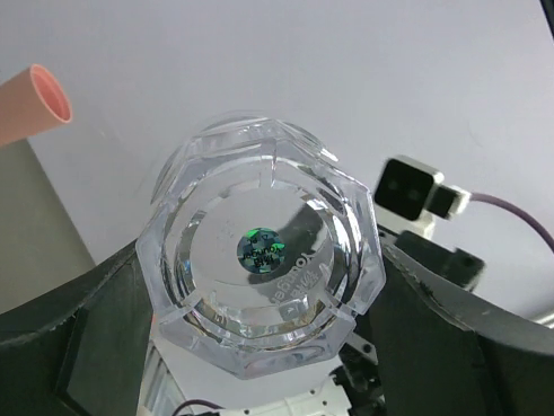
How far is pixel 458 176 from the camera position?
83.6cm

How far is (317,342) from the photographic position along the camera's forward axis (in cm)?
12.0

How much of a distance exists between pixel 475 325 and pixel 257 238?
5.5 centimetres

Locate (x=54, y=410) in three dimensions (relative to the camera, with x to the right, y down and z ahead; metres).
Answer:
(-0.036, 0.033, 0.071)

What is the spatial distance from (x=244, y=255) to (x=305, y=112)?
702 mm

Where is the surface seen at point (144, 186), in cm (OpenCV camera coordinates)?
(-24.0, -3.9, 78.8)

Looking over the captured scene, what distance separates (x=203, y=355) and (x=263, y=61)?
2.337ft

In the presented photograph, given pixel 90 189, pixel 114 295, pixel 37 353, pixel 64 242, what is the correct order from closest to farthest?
1. pixel 37 353
2. pixel 114 295
3. pixel 64 242
4. pixel 90 189

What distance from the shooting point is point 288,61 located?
0.770 meters

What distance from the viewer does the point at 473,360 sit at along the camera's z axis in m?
0.067

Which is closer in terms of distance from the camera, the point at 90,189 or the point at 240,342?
the point at 240,342

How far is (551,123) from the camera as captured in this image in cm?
83.2

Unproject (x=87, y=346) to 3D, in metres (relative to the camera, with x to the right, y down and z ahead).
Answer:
(-0.036, 0.026, 0.082)

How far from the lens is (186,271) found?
0.376 ft

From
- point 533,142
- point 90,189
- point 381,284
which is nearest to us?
point 381,284

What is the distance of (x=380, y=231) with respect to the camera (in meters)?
0.342

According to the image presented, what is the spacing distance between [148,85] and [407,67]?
0.464m

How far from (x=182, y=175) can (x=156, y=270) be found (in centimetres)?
2.5

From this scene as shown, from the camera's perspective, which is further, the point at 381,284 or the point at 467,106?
the point at 467,106

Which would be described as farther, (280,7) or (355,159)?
(355,159)

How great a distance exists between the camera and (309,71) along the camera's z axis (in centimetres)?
77.7

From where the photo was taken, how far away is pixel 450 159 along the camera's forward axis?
2.717 feet

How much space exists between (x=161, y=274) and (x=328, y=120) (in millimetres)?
715
